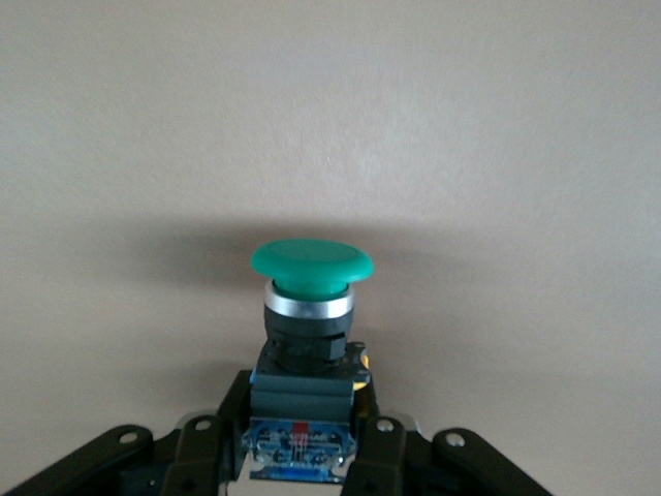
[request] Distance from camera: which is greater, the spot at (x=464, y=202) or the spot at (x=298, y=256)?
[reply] The spot at (x=464, y=202)
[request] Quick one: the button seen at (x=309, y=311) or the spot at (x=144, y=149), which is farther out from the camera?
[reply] The spot at (x=144, y=149)
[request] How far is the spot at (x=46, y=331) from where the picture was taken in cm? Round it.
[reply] 19 centimeters
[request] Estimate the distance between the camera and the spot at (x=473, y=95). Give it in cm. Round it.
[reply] 17 centimeters
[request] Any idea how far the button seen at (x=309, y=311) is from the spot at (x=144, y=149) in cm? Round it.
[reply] 11 centimeters
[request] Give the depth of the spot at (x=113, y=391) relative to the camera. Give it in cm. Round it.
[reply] 19 centimeters
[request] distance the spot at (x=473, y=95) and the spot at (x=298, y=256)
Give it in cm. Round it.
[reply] 11 centimeters
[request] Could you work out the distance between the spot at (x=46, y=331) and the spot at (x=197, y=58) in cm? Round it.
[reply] 14 centimeters
